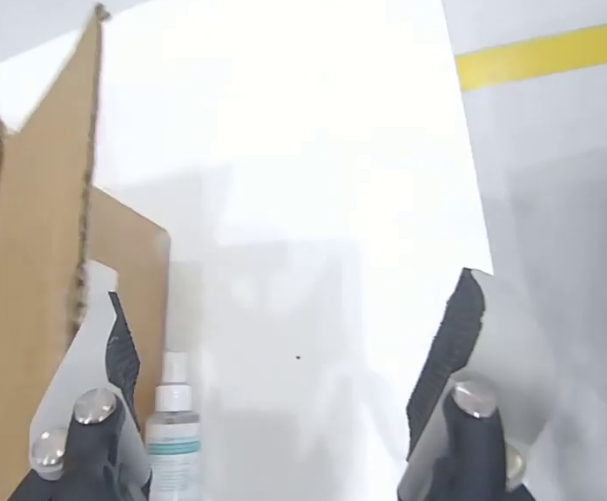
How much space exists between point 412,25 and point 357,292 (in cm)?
22.7

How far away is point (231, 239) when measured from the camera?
349 millimetres

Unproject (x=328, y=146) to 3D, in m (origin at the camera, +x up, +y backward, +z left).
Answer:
(0.083, -0.349, -0.018)

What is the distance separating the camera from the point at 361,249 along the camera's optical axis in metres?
0.315

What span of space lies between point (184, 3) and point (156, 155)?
0.554 ft

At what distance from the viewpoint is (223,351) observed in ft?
1.054

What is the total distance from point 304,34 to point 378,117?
112 mm

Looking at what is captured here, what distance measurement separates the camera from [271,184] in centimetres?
35.3

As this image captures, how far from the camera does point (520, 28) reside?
102.6cm

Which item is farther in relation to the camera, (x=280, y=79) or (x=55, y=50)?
(x=55, y=50)

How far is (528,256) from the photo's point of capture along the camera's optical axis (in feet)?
2.796

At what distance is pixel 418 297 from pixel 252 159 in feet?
0.595

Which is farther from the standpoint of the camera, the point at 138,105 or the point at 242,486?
the point at 138,105

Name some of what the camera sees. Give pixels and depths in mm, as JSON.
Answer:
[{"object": "small spray bottle", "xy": [174, 440], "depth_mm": 283}]

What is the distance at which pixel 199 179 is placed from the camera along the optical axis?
375 mm

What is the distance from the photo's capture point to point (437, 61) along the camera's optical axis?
34.4cm

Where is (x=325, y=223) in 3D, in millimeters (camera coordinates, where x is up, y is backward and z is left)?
(20, -330, -14)

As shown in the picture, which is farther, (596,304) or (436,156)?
(596,304)
